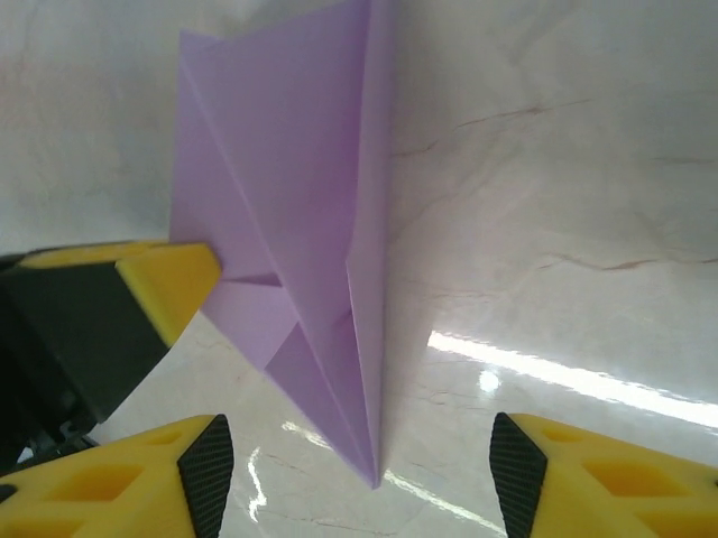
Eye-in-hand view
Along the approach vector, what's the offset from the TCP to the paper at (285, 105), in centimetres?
11.0 centimetres

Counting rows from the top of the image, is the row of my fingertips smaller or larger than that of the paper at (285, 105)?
larger

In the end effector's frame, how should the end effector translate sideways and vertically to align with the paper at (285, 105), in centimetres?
2.8 centimetres left and 5.5 centimetres up

